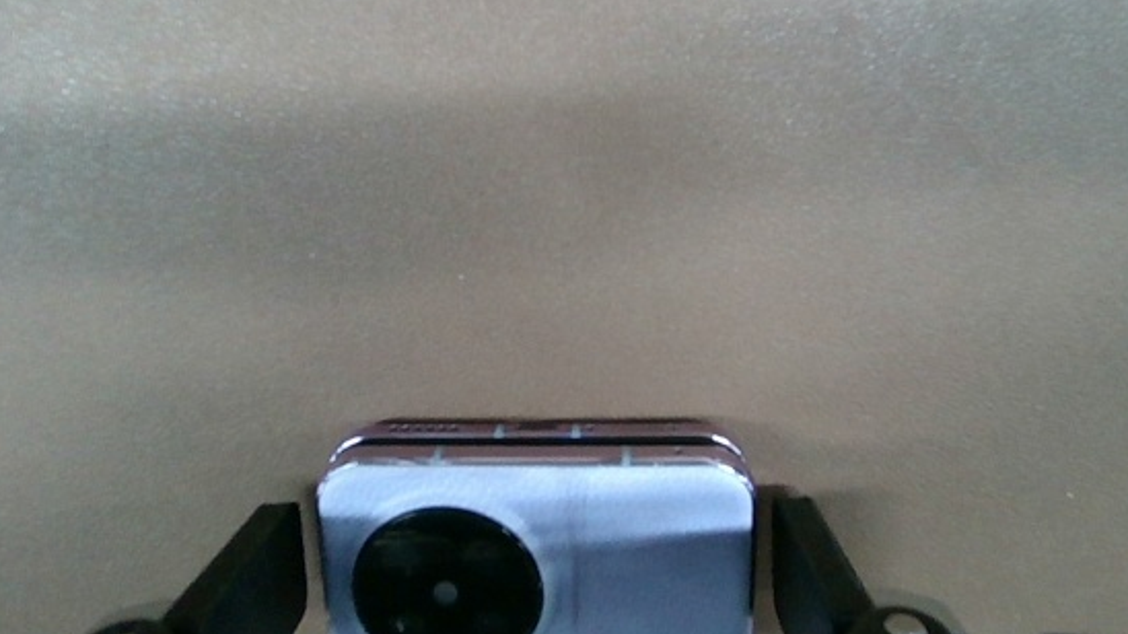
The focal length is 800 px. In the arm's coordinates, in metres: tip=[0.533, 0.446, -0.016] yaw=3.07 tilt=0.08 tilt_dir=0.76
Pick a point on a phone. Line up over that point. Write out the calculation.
Phone: at (540, 571)
Spot straight below the gripper: (539, 513)
Error right in the image ≈ 0.004 m
Error up in the image ≈ 0.006 m (measured parallel to the ground, though from here the point appears below the landing spot)
Image right, in the arm's axes = (cos(yaw), sin(yaw)) = (cos(3.07), sin(3.07)) = (-0.997, 0.072)
Image up, in the arm's axes = (-sin(yaw), cos(yaw)) = (-0.072, -0.997)
Move = error right × image right + error up × image up = 0.004 × (-0.997, 0.072) + 0.006 × (-0.072, -0.997) = (-0.004, -0.006) m
New position = tip + move = (0.533, 0.446) + (-0.004, -0.006) = (0.529, 0.440) m
Length of the move = √((-0.004)² + (-0.006)²) = 0.007 m
Lined up already (within 0.02 m)? 0.007 < 0.02, so yes
